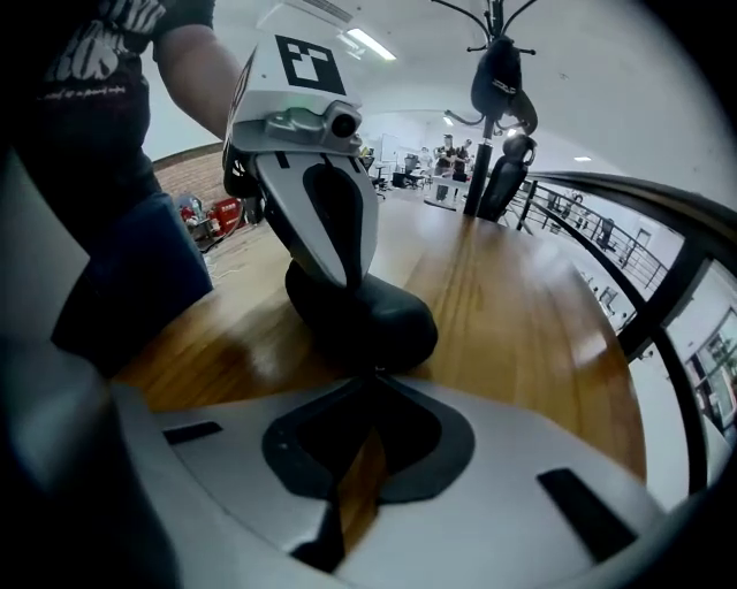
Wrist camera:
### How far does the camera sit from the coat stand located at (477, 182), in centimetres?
Approximately 46.9 cm

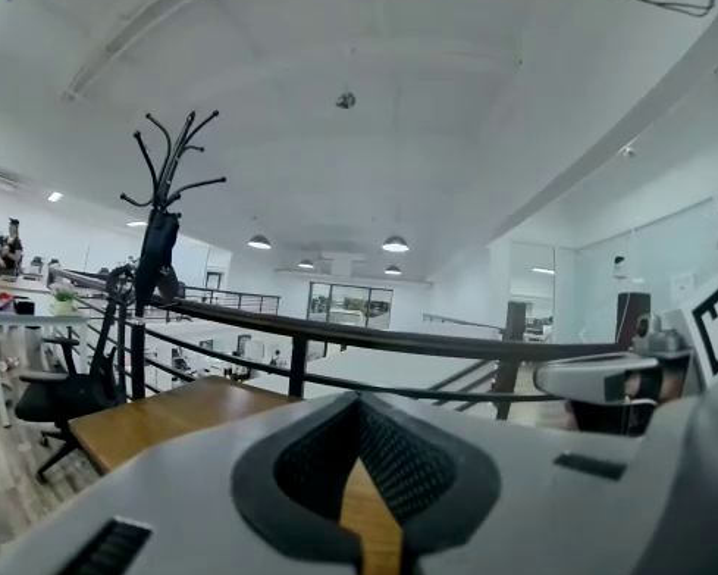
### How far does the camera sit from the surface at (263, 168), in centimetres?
Approximately 363.8 cm

